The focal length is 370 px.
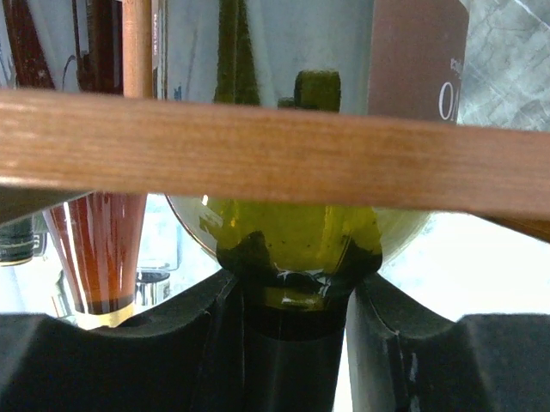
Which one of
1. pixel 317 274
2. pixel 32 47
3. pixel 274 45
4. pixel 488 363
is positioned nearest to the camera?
pixel 488 363

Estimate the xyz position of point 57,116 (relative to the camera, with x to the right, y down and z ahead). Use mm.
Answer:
(-20, -8, 37)

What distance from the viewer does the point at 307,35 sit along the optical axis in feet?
0.248

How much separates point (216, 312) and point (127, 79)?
99 mm

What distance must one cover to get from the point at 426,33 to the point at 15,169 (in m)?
0.085

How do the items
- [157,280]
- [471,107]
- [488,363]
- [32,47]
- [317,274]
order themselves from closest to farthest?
[488,363], [317,274], [32,47], [471,107], [157,280]

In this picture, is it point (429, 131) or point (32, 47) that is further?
point (32, 47)

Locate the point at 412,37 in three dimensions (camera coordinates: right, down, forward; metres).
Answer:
(0.032, -0.039, 0.082)

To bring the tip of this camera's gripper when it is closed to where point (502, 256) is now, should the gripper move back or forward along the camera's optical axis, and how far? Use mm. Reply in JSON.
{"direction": "forward", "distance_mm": 48}

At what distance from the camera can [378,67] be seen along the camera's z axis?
0.260 feet

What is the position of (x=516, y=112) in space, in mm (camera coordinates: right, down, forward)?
(130, -50, 186)

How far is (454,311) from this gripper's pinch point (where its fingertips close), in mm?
131

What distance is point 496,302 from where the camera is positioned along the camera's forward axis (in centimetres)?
20.2

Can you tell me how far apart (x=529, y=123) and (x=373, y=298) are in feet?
0.530

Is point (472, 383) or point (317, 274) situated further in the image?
point (317, 274)

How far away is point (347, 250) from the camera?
94mm

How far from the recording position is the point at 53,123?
38mm

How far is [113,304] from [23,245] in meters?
0.156

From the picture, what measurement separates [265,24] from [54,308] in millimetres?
769

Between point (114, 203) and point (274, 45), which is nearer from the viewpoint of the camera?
point (274, 45)

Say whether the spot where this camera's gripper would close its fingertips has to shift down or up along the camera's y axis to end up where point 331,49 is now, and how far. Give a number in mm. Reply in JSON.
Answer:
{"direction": "up", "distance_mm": 51}

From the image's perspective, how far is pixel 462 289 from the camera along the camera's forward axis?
21.5 centimetres

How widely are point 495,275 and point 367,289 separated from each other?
0.497 ft

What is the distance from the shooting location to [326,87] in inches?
3.04

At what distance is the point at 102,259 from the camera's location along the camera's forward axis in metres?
0.212

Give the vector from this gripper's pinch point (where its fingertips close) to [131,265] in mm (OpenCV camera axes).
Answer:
(-92, 16, 73)

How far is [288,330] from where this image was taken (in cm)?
10.4
